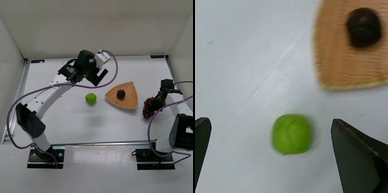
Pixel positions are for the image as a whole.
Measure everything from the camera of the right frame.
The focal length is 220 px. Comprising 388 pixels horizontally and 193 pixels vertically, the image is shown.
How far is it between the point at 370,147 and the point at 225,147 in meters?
0.371

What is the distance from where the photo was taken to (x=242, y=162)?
1.353 ft

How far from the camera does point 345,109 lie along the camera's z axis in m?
0.387

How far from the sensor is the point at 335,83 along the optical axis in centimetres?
35.4

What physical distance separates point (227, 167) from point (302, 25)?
12.04 inches

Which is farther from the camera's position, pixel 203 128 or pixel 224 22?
pixel 224 22

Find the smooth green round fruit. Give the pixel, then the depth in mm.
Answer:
(292,135), 335 mm

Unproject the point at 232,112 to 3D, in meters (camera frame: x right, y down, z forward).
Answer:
(-0.115, 0.032, 0.417)

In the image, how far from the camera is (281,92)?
1.324ft

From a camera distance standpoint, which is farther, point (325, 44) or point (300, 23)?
point (300, 23)

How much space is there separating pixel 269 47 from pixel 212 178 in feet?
0.921

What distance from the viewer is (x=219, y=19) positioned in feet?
1.390

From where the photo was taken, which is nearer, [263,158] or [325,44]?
[325,44]

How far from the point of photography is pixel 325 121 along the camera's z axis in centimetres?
39.2

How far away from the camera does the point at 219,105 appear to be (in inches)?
16.59

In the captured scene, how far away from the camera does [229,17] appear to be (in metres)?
0.421

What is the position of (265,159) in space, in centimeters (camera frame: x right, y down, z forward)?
(-5.0, 11.9, 40.6)

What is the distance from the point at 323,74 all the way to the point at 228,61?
0.616 feet

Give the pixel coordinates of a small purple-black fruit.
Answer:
[363,27]
